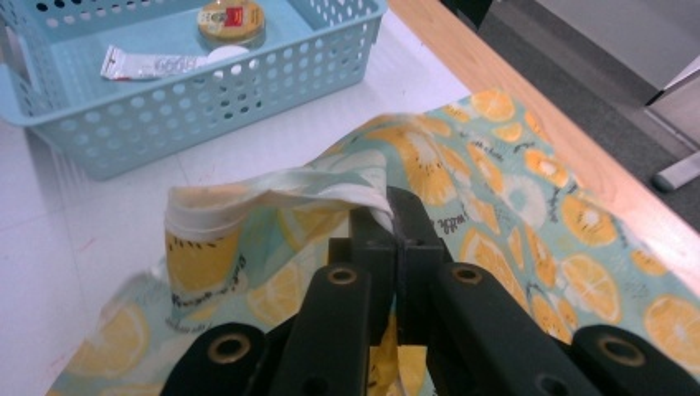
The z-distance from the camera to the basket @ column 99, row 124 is 25 centimeters.
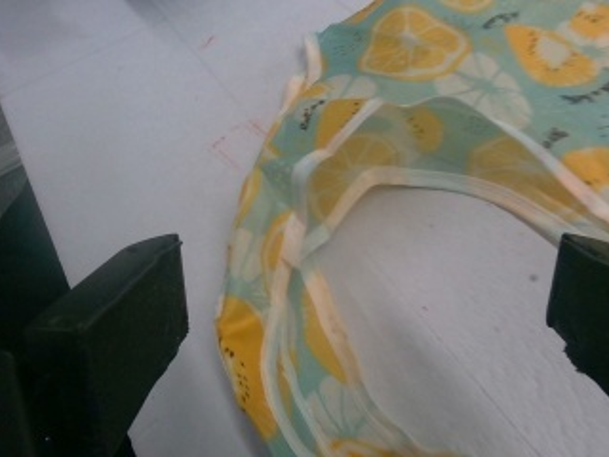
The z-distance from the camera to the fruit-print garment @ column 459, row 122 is 17 centimeters.
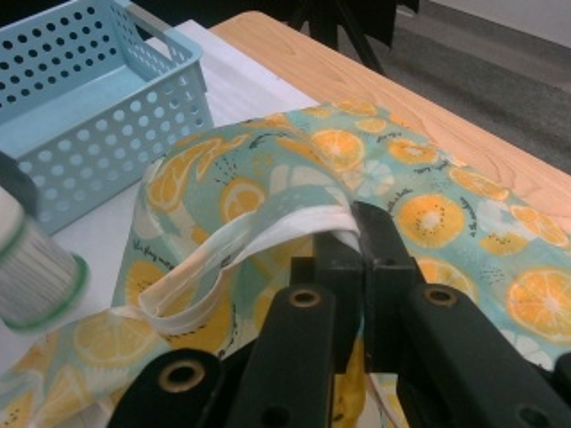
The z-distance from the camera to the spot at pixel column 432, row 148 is 35 centimeters.
